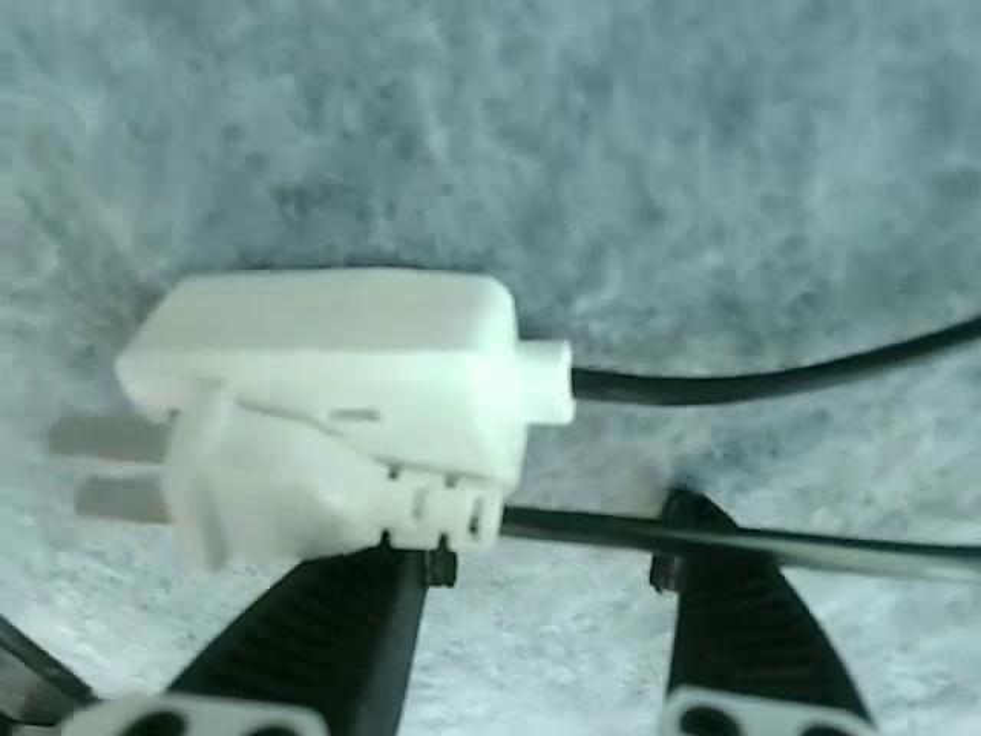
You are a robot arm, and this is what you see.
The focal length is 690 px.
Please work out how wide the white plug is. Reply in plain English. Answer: The white plug measures 0.058 meters across.
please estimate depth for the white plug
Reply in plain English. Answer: From the look of it, the white plug is 0.099 meters from the camera.
